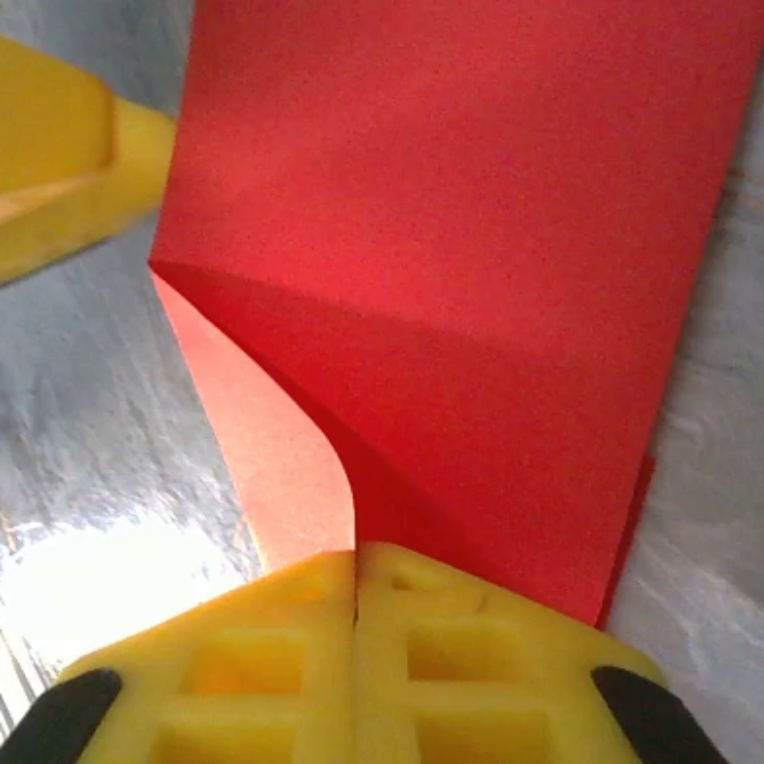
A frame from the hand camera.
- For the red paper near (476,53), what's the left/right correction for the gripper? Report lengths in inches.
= 0.8 to the right
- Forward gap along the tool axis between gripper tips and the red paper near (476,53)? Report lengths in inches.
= 2.1
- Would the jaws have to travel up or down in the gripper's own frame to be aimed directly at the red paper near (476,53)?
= up
